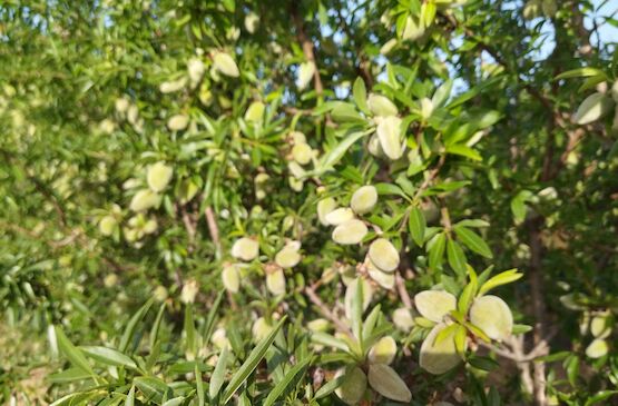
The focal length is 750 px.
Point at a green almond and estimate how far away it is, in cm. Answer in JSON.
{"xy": [439, 353], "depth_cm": 54.6}
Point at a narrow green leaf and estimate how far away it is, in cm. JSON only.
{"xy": [251, 363], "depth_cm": 43.5}
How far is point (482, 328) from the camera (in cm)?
54.5
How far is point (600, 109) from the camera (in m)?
0.59
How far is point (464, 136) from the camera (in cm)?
61.5
